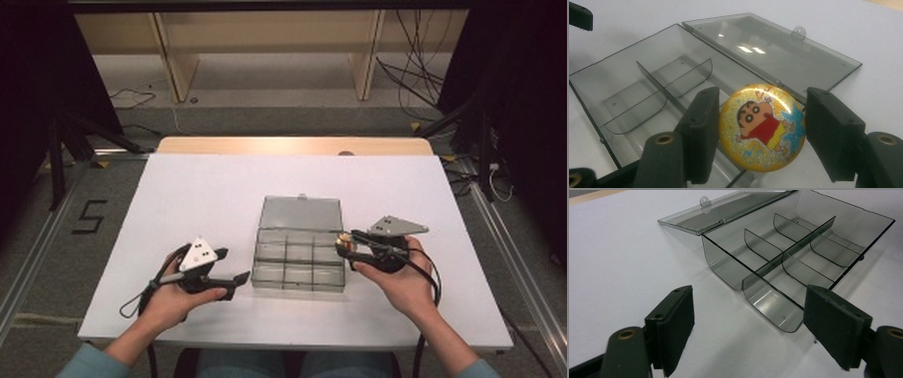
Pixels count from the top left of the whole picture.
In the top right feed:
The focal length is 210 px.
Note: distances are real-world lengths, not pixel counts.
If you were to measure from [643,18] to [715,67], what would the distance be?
0.20 metres

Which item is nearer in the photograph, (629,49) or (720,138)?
(720,138)

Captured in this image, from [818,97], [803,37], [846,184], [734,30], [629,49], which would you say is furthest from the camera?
[734,30]

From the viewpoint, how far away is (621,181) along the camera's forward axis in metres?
0.06

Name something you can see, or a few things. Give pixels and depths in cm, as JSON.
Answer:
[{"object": "round glossy yellow cartoon badge", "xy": [762, 127], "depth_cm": 8.6}]

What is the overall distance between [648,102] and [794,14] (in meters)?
0.25

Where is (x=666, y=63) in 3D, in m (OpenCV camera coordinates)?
(-0.088, -0.039, 0.266)

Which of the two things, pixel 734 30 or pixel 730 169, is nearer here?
pixel 730 169

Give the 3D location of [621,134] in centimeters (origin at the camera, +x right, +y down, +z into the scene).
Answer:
(-10.9, 3.8, 20.4)

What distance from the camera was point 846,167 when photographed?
0.07 m

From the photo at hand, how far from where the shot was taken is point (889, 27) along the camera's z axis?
286 millimetres

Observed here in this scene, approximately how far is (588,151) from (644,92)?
75mm

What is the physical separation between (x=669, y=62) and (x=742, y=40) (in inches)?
3.99

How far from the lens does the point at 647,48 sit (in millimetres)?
236

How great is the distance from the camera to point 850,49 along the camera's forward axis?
260 millimetres

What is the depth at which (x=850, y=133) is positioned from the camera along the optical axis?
6.7 cm

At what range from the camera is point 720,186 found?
167mm

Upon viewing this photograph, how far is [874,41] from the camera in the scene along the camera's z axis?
26.8 centimetres
